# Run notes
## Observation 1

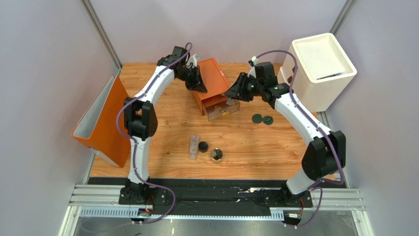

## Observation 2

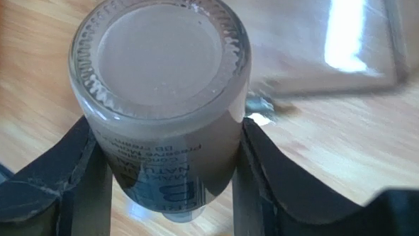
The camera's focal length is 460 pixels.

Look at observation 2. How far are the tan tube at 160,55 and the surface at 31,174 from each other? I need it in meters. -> My estimate is 0.035 m.
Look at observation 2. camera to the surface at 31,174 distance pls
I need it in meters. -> 0.091 m from the camera.
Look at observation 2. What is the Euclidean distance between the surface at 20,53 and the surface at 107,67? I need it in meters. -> About 0.519 m.
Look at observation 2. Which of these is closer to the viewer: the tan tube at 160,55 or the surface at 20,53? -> The tan tube at 160,55 is closest.
